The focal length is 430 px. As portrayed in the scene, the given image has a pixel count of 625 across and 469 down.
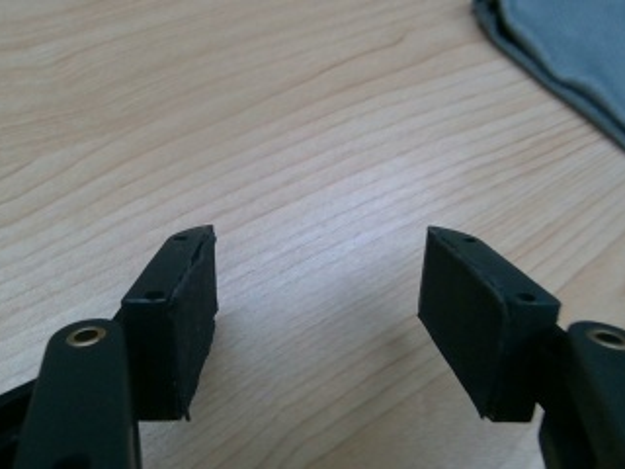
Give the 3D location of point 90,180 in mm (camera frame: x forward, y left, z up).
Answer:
(130, 71, 17)

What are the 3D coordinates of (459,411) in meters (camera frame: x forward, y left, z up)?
(0.106, -0.036, -0.043)

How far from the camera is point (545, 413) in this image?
69mm

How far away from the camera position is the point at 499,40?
7.54 inches

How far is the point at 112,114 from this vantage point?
147 mm

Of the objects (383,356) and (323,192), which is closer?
(383,356)

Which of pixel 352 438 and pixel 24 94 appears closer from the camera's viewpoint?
pixel 352 438

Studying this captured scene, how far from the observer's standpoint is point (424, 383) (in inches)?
4.28

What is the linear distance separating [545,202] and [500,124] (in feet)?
0.121

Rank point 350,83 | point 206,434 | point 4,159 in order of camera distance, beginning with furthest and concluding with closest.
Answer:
point 350,83 > point 4,159 > point 206,434

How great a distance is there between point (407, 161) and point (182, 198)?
77 mm

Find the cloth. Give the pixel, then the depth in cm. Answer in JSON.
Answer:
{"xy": [608, 67], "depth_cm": 19.1}

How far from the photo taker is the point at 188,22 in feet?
0.594

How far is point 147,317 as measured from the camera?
0.215 ft

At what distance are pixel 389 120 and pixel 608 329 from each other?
10.9cm

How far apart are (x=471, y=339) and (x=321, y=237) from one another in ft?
0.194

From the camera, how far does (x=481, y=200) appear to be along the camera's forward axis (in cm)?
14.4

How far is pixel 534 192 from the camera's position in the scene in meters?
0.148
